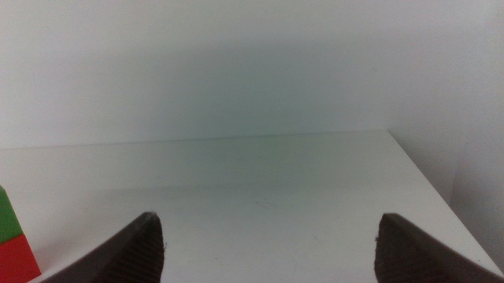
red cube position in the image: x=17, y=258
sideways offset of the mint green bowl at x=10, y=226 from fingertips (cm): No mint green bowl in view
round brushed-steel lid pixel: Not found
